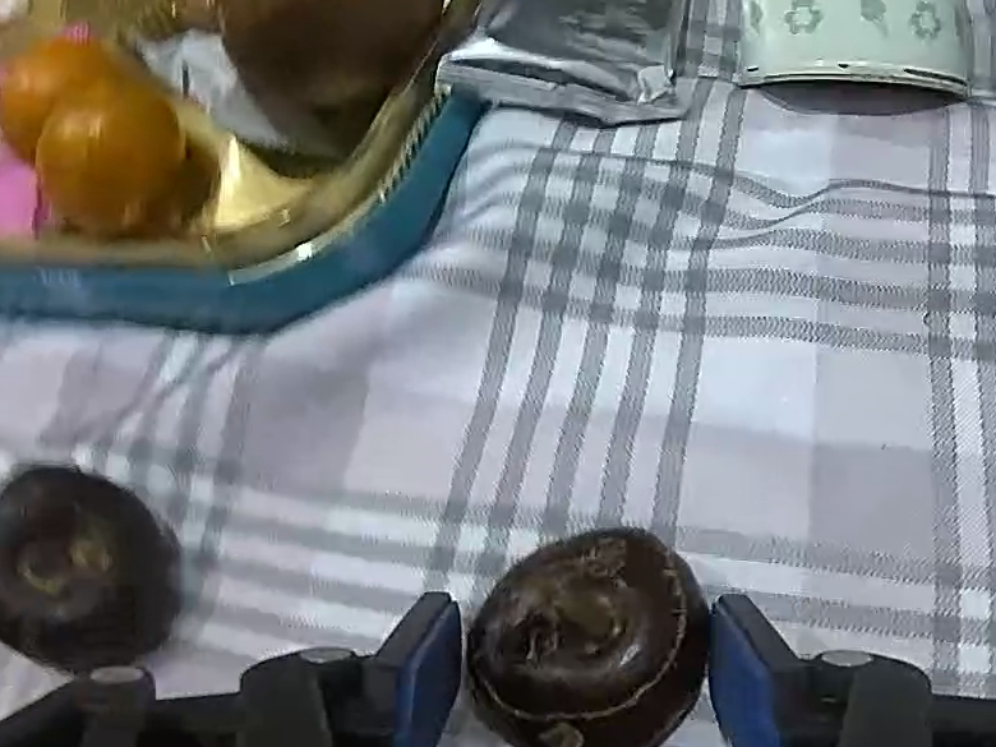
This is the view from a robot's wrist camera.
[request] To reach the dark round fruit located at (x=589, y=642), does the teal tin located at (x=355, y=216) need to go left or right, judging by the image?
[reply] right
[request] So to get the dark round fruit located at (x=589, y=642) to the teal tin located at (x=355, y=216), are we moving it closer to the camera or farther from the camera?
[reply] farther
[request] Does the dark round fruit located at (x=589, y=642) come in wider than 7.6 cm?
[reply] no
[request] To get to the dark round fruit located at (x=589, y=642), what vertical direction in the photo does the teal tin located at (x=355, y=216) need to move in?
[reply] down
